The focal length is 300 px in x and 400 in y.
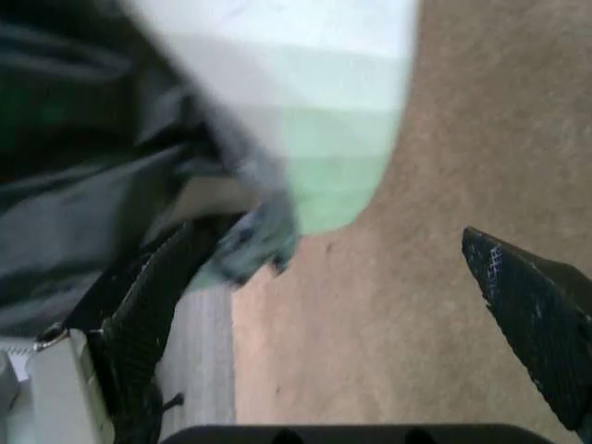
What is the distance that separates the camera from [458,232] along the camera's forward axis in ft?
1.169

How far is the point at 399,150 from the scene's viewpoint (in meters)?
0.453

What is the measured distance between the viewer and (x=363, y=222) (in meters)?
0.483

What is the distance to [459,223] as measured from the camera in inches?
14.07
